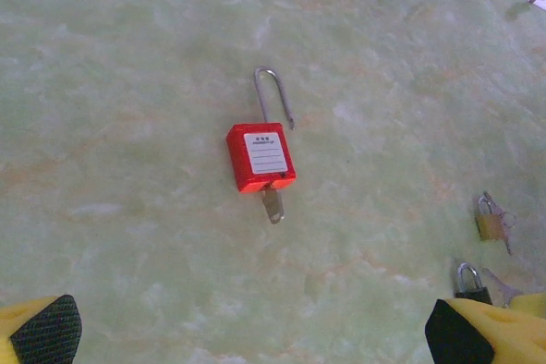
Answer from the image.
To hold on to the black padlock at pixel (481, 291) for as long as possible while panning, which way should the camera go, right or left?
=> Right
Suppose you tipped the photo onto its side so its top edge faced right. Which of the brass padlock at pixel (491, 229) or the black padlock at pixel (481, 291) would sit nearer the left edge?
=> The black padlock
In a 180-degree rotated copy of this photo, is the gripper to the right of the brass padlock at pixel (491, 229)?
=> Yes
